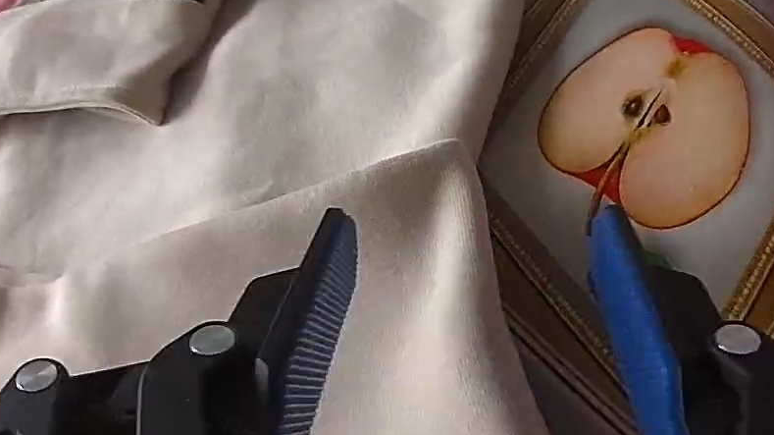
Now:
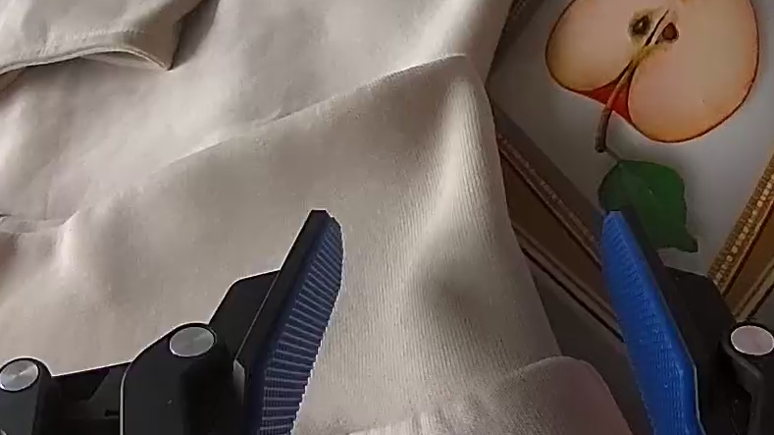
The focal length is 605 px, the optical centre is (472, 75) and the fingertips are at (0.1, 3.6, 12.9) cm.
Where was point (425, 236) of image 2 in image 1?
[420, 325]
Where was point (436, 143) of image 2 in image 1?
[429, 231]
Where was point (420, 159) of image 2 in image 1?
[414, 246]
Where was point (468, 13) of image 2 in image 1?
[461, 92]
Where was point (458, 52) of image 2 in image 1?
[451, 137]
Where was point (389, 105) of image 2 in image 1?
[384, 191]
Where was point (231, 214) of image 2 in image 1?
[225, 287]
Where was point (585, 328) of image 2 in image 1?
[576, 414]
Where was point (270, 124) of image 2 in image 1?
[263, 201]
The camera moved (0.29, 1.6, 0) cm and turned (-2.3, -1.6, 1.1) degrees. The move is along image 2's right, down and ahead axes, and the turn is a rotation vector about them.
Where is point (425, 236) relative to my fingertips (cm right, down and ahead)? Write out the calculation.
In image 1: (420, 325)
Lens distortion: too large to triangulate
Estimated depth: about 13.3 cm
Right of the camera = (x - centre x) * depth / focal length = (425 - 472) * 13.3 / 605 = -1.0 cm
Down from the camera = (y - centre y) * depth / focal length = (236 - 75) * 13.3 / 605 = 3.5 cm
Offset = (right, down, depth) - fingertips = (-1.0, 3.5, 13.3) - (0.1, 3.6, 12.9) = (-1.1, -0.1, 0.4) cm
Between the fingers? yes
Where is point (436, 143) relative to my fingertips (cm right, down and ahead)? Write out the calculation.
In image 1: (429, 231)
Lens distortion: small
With the camera's turn undone = (429, 231) rotated by (2.3, 1.6, -1.1) degrees = (449, 206)
Disparity in y = 206 - 143 = 63 px
Pixels from centre = 206 - 75 = 131 px
Depth = (focal length * move down - pixels from centre * move ahead) / disparity = (605 * 1.6 - 131 * 0) / 63 = (968 - 0) / 63 = 968 / 63 = 15.4 cm
Right of the camera = (x - centre x) * depth / focal length = (436 - 472) * 15.4 / 605 = -0.9 cm
Down from the camera = (y - centre y) * depth / focal length = (143 - 75) * 15.4 / 605 = 1.7 cm
Offset = (right, down, depth) - fingertips = (-0.9, 1.7, 15.4) - (0.1, 3.6, 12.9) = (-1.0, -1.9, 2.5) cm
Between the fingers? no
